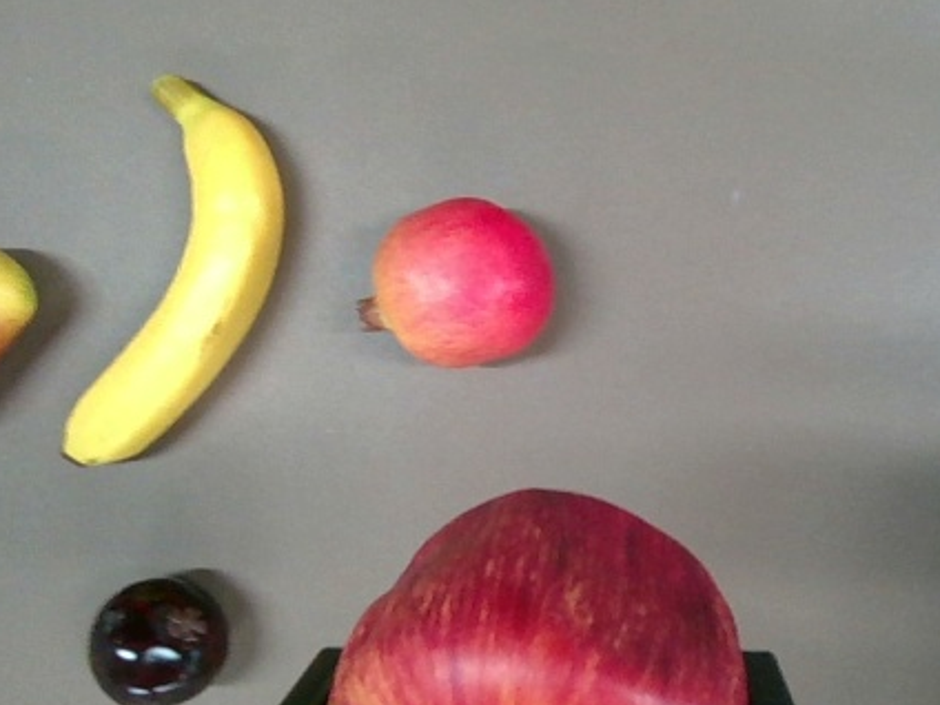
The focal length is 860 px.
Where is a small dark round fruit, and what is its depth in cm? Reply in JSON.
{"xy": [160, 639], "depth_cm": 39.2}
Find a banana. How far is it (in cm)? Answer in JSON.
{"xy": [182, 273], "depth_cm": 38.9}
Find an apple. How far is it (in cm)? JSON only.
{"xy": [537, 701], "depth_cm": 11.6}
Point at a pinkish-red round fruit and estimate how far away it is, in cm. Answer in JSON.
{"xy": [462, 282], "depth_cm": 35.3}
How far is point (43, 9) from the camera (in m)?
0.418
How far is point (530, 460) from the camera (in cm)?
43.2
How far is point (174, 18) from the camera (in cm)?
41.8
